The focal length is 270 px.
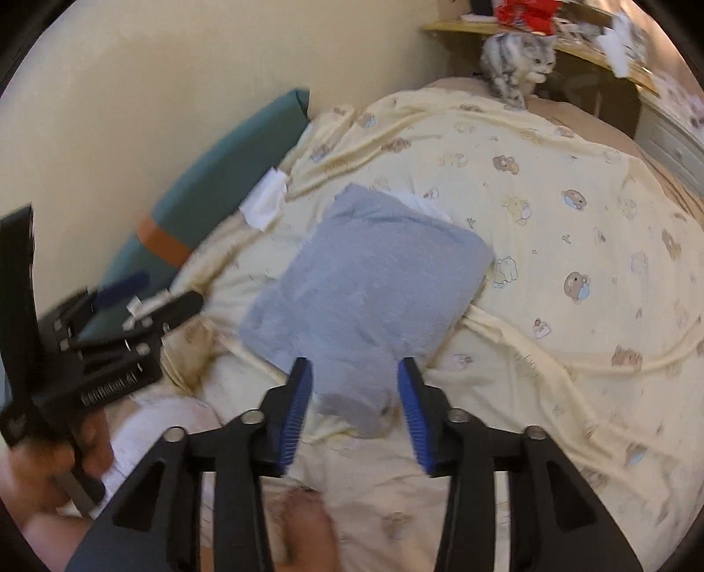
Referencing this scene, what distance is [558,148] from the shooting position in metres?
0.356

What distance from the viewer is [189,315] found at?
152 millimetres

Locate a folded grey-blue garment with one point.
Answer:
(369, 286)

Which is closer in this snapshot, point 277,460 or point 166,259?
point 277,460

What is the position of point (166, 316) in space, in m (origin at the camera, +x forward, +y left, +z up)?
(0.136, 0.109, -0.013)

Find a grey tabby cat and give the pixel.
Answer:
[515,61]

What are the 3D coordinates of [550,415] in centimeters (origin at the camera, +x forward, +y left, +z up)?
(20.9, -21.2, -12.8)

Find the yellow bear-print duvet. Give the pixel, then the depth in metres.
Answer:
[572, 185], 0.316 metres

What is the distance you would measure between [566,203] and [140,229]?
0.877m

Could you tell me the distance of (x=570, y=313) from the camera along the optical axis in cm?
25.1

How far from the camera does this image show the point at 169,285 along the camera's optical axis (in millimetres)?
620

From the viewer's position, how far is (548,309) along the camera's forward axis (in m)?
0.265

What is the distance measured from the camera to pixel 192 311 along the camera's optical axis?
155mm

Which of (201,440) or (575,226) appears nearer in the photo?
(201,440)

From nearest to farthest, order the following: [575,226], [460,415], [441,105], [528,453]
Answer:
[528,453] < [460,415] < [575,226] < [441,105]

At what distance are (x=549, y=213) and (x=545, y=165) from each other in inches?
4.80

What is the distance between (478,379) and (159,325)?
295 mm

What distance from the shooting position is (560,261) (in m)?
0.282

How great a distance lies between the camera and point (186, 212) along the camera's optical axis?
22.12 inches

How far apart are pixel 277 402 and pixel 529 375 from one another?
271mm
